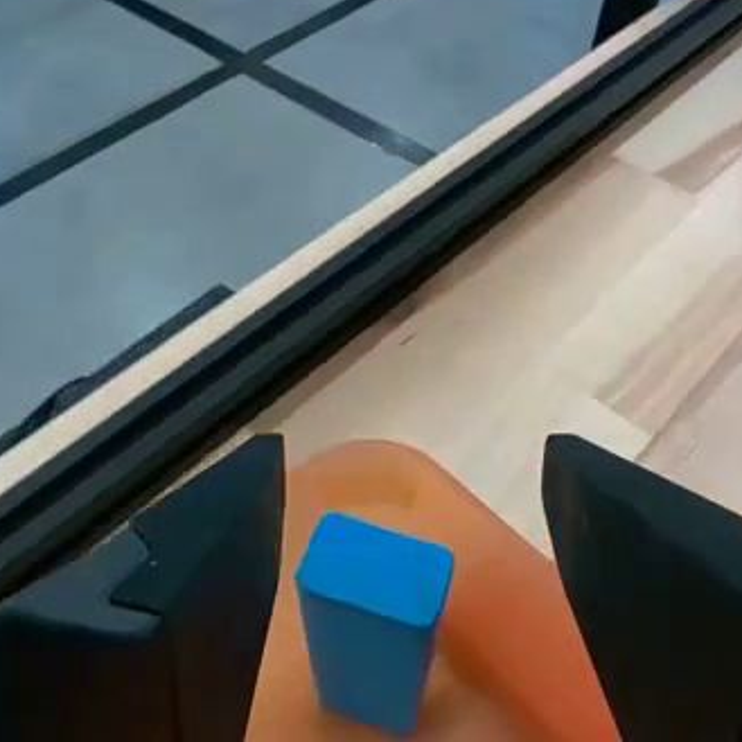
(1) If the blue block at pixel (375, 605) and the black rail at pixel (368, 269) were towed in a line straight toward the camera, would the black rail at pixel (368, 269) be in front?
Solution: No
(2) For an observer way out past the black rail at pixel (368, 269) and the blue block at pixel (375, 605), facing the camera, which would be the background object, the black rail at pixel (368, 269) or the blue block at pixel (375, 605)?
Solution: The blue block
